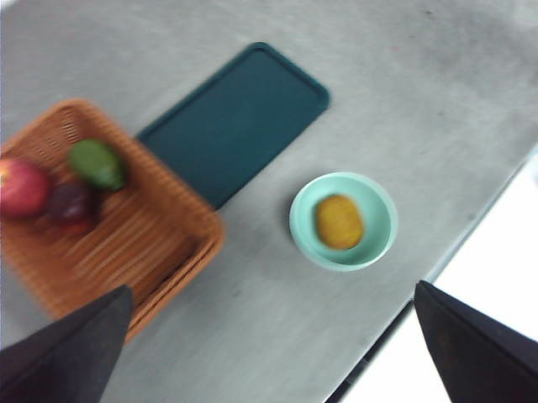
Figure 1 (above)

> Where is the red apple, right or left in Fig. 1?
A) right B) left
B) left
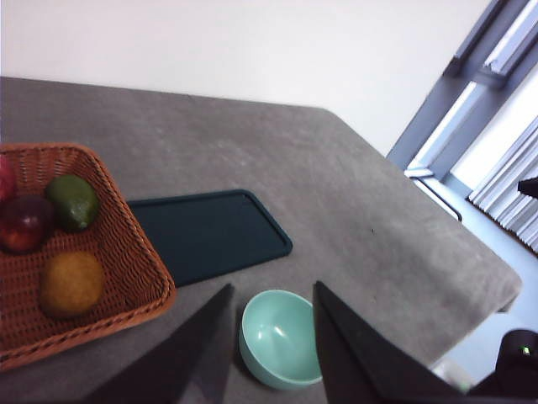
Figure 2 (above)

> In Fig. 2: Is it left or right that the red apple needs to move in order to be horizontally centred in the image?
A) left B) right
B) right
